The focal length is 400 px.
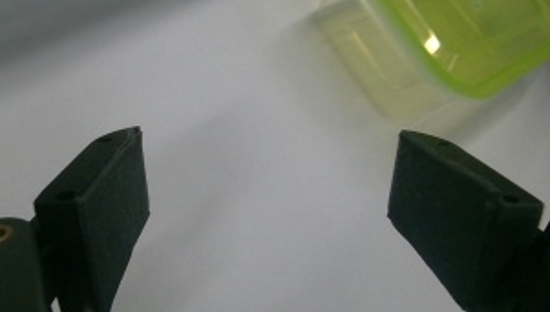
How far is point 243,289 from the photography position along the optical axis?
0.510 feet

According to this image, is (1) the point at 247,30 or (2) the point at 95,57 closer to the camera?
(2) the point at 95,57

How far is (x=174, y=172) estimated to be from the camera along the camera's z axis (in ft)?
0.538

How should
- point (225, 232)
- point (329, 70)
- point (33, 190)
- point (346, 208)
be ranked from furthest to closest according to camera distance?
1. point (329, 70)
2. point (346, 208)
3. point (225, 232)
4. point (33, 190)

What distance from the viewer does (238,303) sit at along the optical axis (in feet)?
0.499

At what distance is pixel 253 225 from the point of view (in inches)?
6.63

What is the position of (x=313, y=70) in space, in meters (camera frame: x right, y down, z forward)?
(0.020, -0.047, 0.221)

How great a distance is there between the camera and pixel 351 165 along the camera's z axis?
8.00 inches

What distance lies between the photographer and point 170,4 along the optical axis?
20.0 centimetres

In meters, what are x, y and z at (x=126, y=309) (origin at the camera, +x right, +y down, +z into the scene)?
(-0.053, 0.055, 0.136)

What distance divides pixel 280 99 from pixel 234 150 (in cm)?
4.1

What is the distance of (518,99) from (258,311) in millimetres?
239

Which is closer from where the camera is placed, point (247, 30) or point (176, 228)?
point (176, 228)

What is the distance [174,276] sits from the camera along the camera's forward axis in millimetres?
147

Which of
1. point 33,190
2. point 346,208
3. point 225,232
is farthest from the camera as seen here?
point 346,208

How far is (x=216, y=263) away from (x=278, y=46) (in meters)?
0.122

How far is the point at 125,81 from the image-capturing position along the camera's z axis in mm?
172

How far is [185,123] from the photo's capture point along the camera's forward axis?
0.176 m

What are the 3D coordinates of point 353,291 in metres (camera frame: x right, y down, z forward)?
(0.034, 0.059, 0.175)

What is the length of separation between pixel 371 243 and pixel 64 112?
147 millimetres

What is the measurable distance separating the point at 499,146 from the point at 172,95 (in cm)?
20.2

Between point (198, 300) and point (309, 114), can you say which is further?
point (309, 114)

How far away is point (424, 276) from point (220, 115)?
0.405ft
